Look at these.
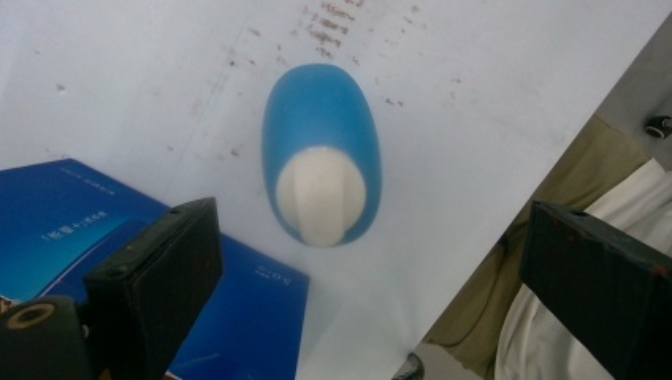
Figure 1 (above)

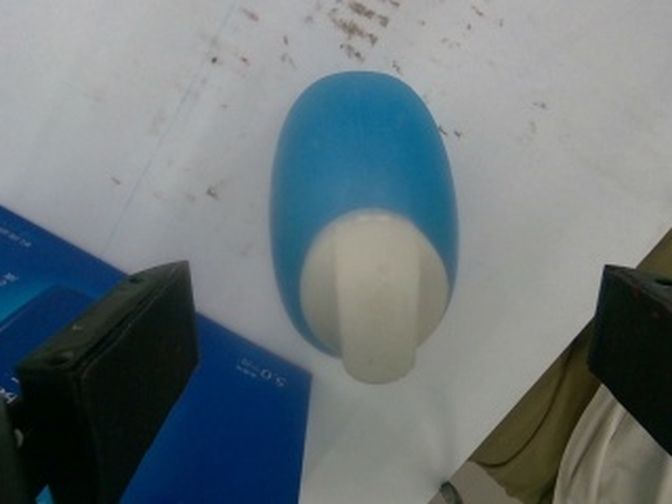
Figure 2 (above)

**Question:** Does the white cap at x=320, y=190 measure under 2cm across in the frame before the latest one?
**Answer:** no

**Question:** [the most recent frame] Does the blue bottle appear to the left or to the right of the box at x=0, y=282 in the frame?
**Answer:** right

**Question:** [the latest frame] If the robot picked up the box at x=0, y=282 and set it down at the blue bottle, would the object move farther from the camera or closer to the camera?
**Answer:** closer

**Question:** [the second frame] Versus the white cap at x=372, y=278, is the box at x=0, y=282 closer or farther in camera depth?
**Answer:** farther

